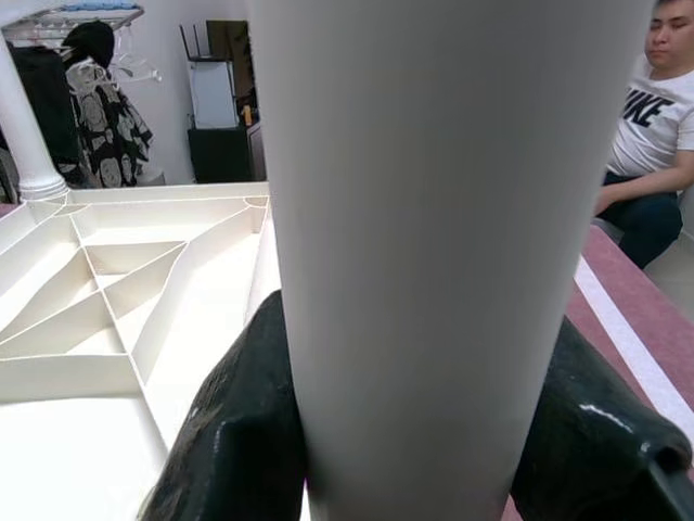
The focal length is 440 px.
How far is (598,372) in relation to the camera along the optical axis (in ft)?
0.190

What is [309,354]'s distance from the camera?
55 mm

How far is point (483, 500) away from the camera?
0.062 m

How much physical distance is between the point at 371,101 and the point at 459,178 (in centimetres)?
1.3

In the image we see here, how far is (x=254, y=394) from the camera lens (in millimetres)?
56

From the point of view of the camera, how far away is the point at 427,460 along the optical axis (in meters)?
0.057

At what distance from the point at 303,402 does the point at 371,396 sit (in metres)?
0.011

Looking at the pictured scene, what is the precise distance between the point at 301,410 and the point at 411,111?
0.135ft

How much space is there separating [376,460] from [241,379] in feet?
0.069

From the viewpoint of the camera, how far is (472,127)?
4.7 centimetres

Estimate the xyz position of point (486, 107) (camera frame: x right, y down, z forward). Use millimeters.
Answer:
(15, -16, 46)

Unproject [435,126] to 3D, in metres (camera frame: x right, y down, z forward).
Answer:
(0.009, -0.014, 0.047)

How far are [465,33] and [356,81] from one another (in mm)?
12

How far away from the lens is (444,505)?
0.060 meters

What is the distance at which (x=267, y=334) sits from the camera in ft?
0.213

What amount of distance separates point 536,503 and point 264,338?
1.73 inches

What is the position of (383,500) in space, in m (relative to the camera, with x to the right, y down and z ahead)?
(0.005, 0.034, 0.060)

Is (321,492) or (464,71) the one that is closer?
(464,71)

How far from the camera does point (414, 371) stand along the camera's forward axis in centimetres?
5.2
